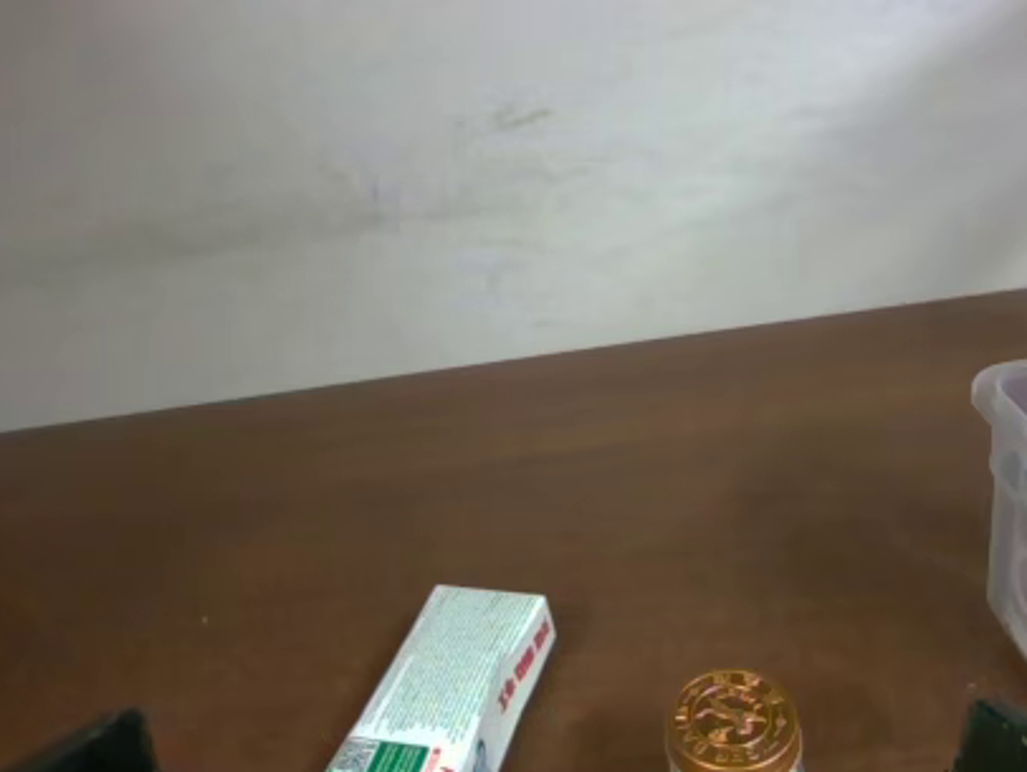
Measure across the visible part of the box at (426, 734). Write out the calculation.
Real size ~ 5.1 cm
Edges: (366, 709), (499, 764)
Apparent size = sqrt((499 - 366)**2 + (764 - 709)**2) = 144 px
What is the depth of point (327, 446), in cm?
55.1
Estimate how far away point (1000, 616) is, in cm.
32.6
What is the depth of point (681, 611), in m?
0.359
